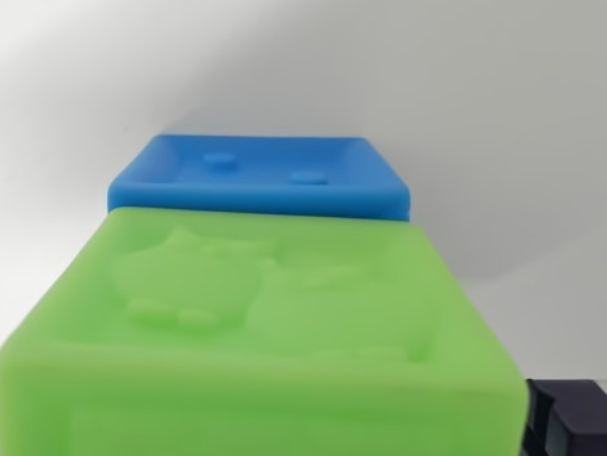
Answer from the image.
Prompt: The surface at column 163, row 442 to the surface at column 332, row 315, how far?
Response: The surface at column 163, row 442 and the surface at column 332, row 315 are 24 millimeters apart.

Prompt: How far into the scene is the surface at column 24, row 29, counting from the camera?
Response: The surface at column 24, row 29 sits 152 millimeters from the camera.

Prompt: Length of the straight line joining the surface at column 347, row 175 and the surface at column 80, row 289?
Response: A string stretched from the surface at column 347, row 175 to the surface at column 80, row 289 would measure 63 millimeters.

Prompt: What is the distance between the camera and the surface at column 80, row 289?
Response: The range from the camera to the surface at column 80, row 289 is 78 millimeters.

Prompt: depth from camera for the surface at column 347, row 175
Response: From where the picture was taken, the surface at column 347, row 175 is about 128 millimeters away.

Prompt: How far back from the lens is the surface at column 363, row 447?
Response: In camera coordinates, the surface at column 363, row 447 has a depth of 71 millimeters.

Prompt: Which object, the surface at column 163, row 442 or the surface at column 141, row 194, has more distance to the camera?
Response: When the surface at column 163, row 442 and the surface at column 141, row 194 are compared by camera distance, the farther is the surface at column 141, row 194.

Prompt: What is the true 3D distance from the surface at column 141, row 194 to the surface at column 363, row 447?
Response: The direct distance between the surface at column 141, row 194 and the surface at column 363, row 447 works out to 63 millimeters.

